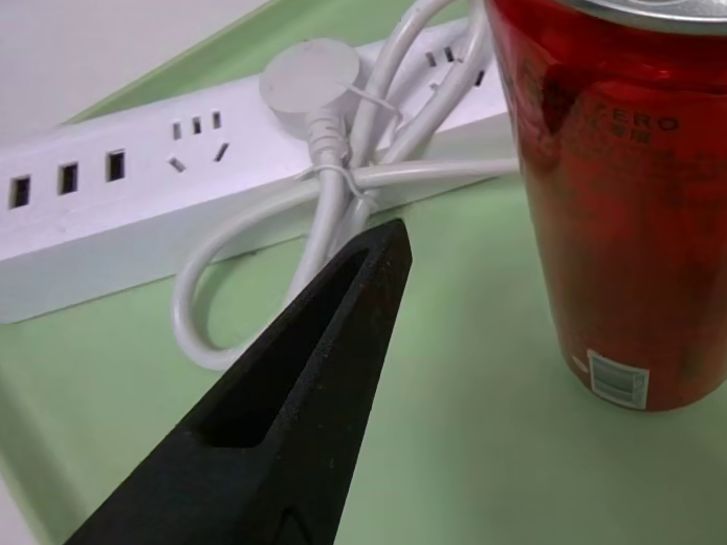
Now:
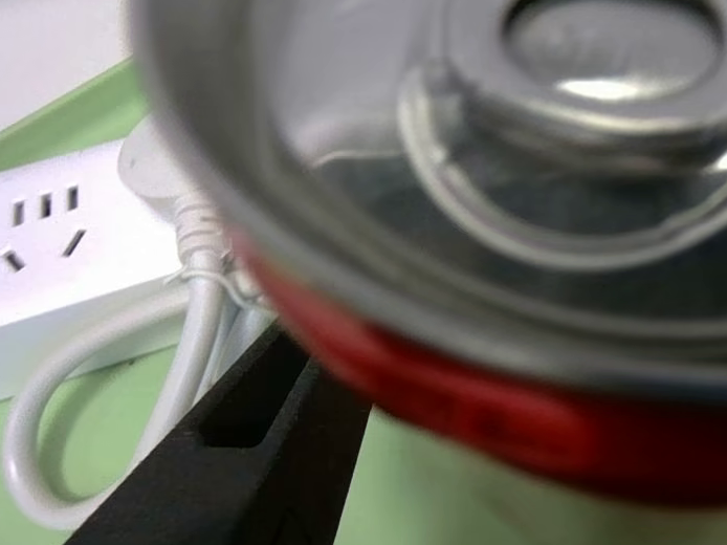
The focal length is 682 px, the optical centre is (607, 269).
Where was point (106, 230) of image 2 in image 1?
[244, 143]
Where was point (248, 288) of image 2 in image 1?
[360, 181]
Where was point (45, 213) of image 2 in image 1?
[197, 130]
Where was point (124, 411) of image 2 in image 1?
[251, 288]
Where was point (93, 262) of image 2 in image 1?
[238, 165]
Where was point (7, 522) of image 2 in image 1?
[171, 365]
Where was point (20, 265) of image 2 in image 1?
[182, 168]
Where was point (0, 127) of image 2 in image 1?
[131, 77]
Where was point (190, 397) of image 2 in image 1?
[323, 255]
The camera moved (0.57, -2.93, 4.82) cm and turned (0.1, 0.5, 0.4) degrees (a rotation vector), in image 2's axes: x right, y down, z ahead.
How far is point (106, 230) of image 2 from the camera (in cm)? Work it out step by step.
Same point in image 1: (244, 143)
Lens distortion: small
Corrected for the turn = (244, 143) rotated by (-0.1, -0.5, -0.4) degrees = (236, 146)
Parallax in x = 236 - 106 = 130 px
Pixels from centre = 236 - 607 = -371 px
Depth = (focal length × move right - pixels from centre × move ahead) / parallax = (682 × 0.57 - (-371) × 4.82) / 130 = (388.74 - (-1788.22)) / 130 = 2176.96 / 130 = 16.7 cm
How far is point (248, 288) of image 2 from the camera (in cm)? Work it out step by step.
Same point in image 1: (360, 181)
Lens distortion: small
Corrected for the turn = (360, 181) rotated by (-0.1, -0.5, -0.4) degrees = (353, 184)
Parallax in x = 353 - 248 = 105 px
Pixels from centre = 353 - 607 = -254 px
Depth = (focal length × move right - pixels from centre × move ahead) / parallax = (682 × 0.57 - (-254) × 4.82) / 105 = (388.74 - (-1224.28)) / 105 = 1613.02 / 105 = 15.4 cm
